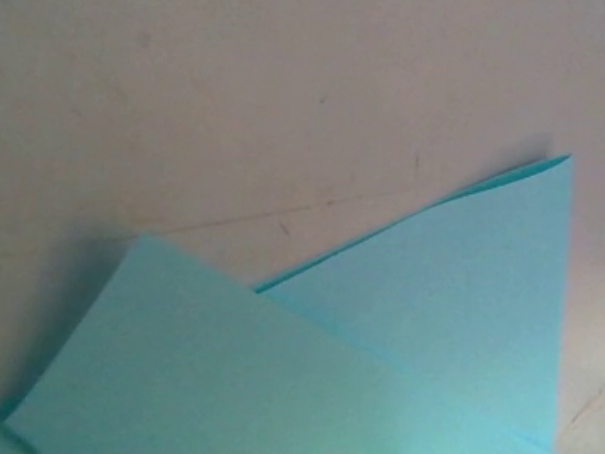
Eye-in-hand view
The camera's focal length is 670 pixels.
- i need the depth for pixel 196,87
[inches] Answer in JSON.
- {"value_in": 2.3}
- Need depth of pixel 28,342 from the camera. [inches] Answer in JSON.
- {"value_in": 2.1}
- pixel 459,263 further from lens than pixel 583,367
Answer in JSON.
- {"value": false}
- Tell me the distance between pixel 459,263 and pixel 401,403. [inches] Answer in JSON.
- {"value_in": 0.8}
